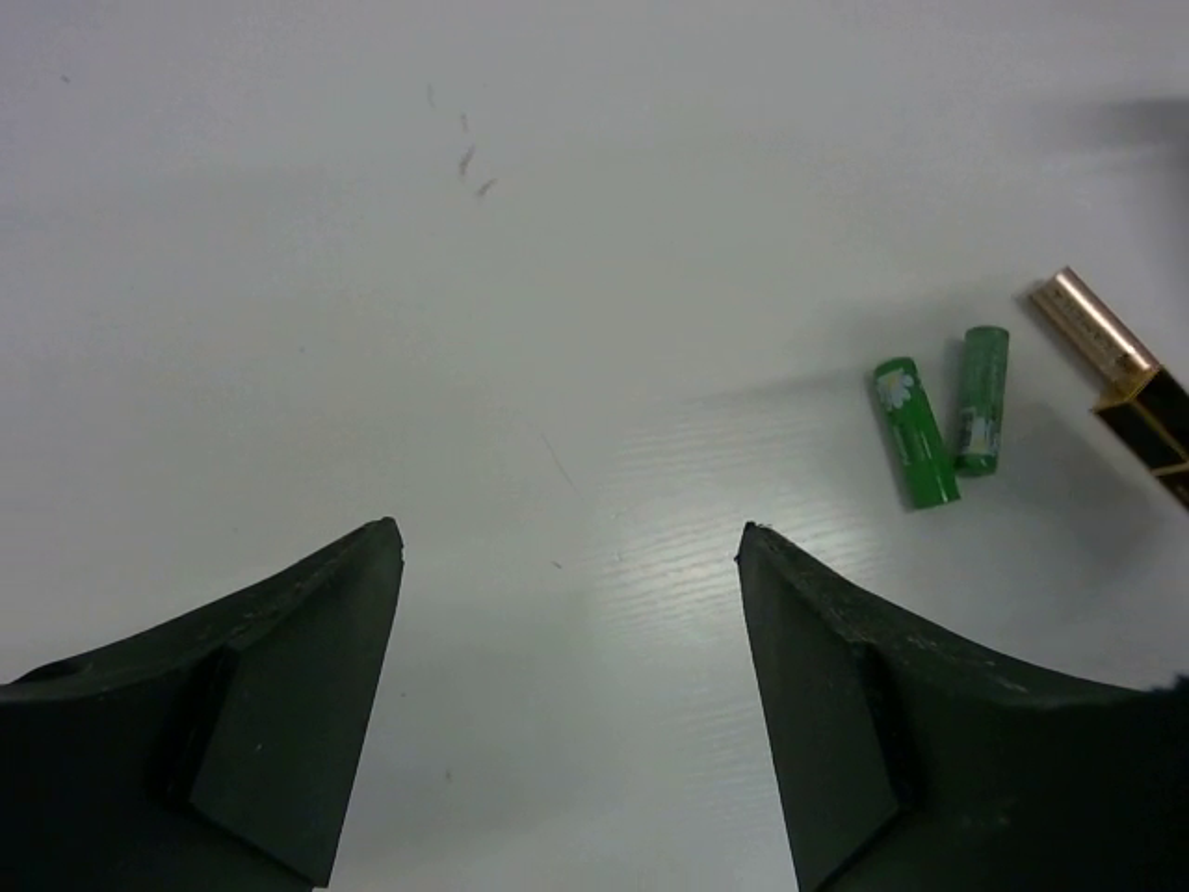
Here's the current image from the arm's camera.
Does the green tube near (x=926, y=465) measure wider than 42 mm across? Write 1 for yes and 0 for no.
0

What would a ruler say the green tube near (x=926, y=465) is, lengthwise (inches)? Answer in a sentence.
The longest measurement of the green tube near (x=926, y=465) is around 2.7 in.

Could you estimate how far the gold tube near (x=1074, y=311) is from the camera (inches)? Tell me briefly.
The gold tube near (x=1074, y=311) sits 13.3 in from the camera.

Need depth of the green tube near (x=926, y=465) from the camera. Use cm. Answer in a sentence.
Seen from the camera, the green tube near (x=926, y=465) lies at a depth of 31.9 cm.

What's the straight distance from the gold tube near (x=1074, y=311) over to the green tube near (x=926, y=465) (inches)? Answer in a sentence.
The distance of the gold tube near (x=1074, y=311) from the green tube near (x=926, y=465) is about 4.3 in.

